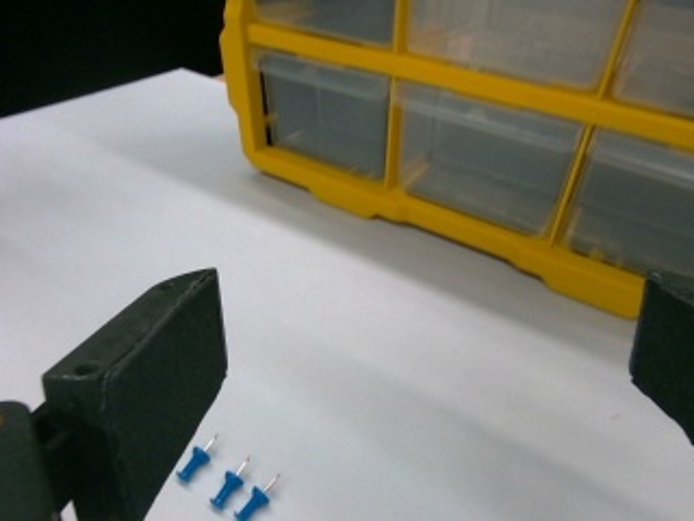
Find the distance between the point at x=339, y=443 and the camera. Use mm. The range from the camera to the point at x=339, y=443 is 214 millimetres.
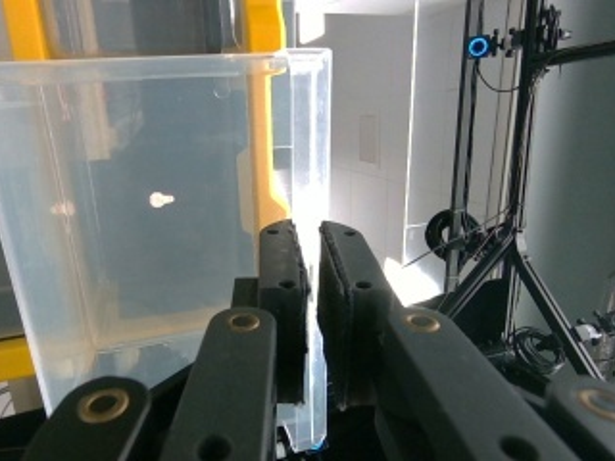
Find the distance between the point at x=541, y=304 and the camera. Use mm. The range from the camera to the point at x=541, y=304 is 1395 millimetres.
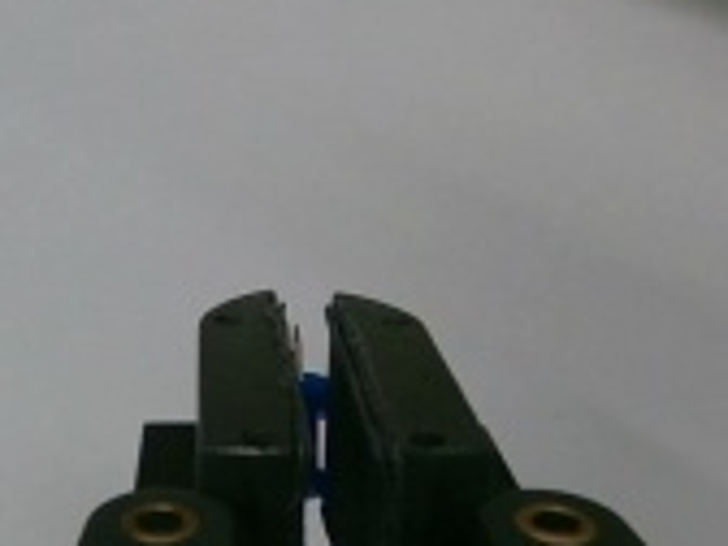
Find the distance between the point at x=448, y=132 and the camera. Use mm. The range from the camera to the point at x=448, y=132 is 206 millimetres.
